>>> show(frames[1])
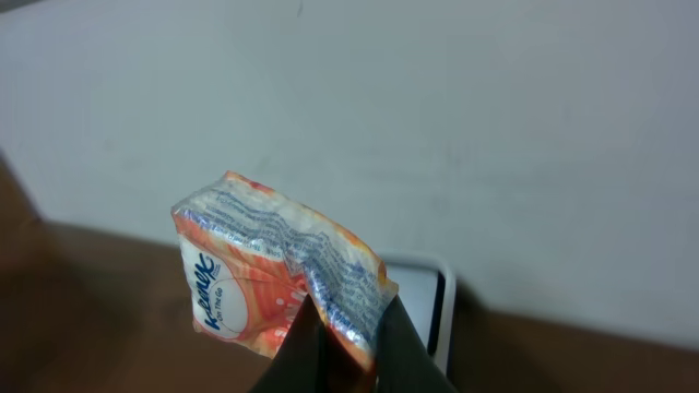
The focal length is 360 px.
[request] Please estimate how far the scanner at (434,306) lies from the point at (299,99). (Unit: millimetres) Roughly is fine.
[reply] 208
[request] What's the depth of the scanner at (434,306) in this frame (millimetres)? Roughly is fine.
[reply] 264
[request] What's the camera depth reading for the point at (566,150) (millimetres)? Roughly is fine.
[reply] 252
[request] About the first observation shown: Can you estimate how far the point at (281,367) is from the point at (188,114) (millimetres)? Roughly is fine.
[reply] 378
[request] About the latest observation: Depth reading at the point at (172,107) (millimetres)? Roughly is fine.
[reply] 388
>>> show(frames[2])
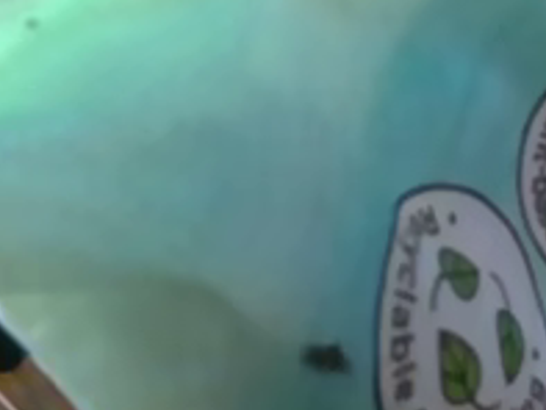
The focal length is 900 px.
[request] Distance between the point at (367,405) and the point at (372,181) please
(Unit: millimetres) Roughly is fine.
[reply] 17
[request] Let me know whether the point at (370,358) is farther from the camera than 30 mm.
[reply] Yes
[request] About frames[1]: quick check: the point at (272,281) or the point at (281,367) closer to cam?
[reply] point at (281,367)
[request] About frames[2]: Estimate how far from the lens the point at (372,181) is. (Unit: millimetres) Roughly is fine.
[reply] 70
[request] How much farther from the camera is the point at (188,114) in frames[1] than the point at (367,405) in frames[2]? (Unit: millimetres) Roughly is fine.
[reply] 315
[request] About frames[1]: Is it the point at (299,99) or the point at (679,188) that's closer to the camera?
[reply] point at (679,188)
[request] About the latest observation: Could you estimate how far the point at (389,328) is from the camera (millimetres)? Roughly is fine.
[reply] 69
